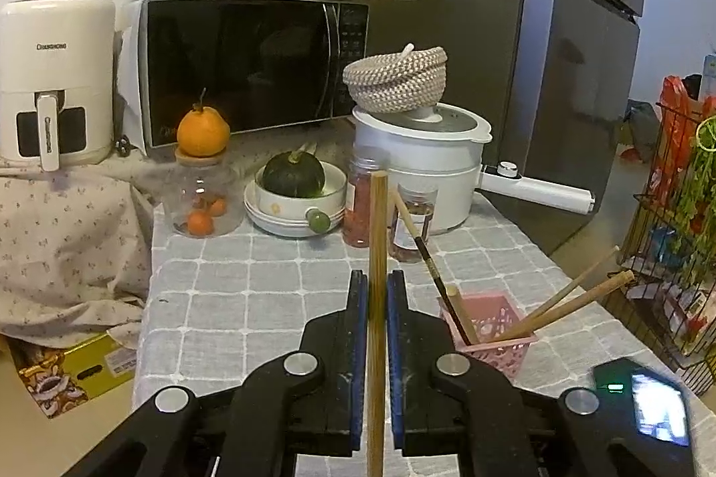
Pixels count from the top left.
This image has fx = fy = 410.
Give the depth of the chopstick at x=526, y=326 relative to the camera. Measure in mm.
336 millimeters from the camera.
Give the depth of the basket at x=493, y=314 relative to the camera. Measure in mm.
396 millimeters from the camera.
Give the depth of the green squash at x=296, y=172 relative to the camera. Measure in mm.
630 millimeters from the camera.
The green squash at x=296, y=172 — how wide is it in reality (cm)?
It's about 9.9 centimeters across.
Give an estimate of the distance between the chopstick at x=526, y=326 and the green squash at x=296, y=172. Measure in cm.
41.8 centimeters
